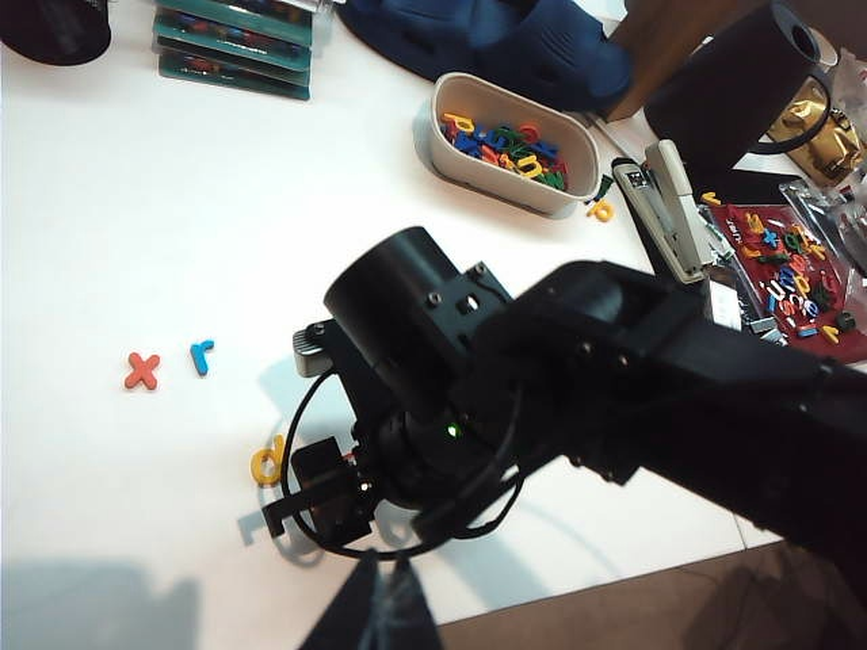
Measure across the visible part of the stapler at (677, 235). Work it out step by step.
Real size ≈ 15.2 cm
Edges: (645, 162), (697, 280)
Size in pixels = √((697 - 645)² + (280 - 162)²) = 129 px
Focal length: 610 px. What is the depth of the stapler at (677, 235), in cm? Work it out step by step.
Distance = focal length × real size / size in pixels = 610 × 15.2 / 129 = 71.9 cm
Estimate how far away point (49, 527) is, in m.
0.360
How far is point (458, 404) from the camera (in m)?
0.241
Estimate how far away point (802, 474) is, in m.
0.168
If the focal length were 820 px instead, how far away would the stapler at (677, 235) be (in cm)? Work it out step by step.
Distance = focal length × real size / size in pixels = 820 × 15.2 / 129 = 96.6 cm
